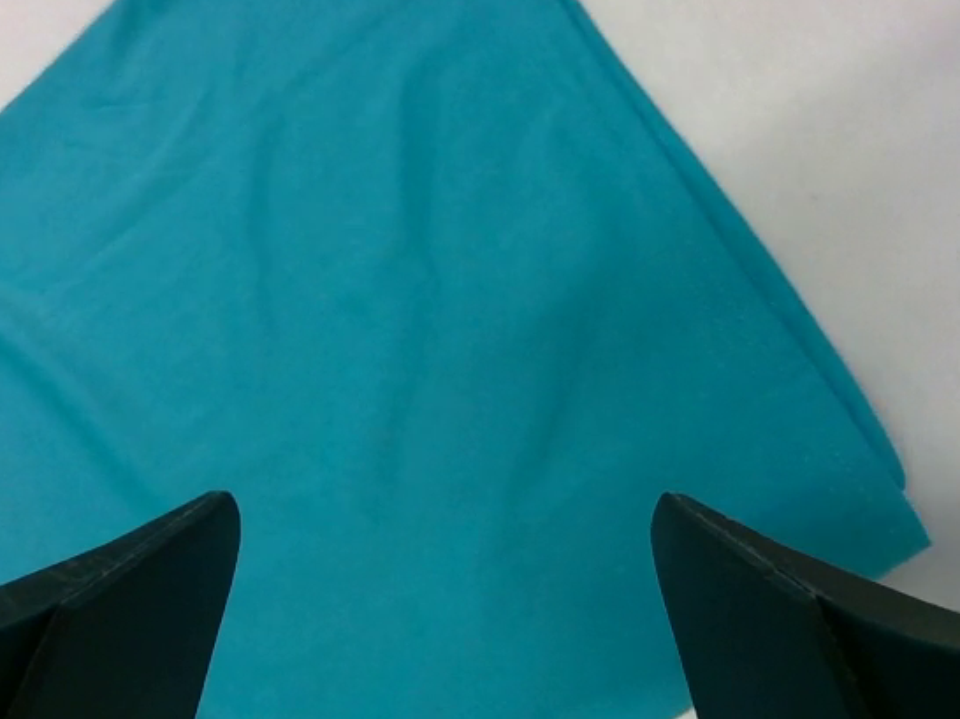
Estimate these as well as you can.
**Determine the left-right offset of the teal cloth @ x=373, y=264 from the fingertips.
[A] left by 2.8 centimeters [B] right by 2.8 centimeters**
A

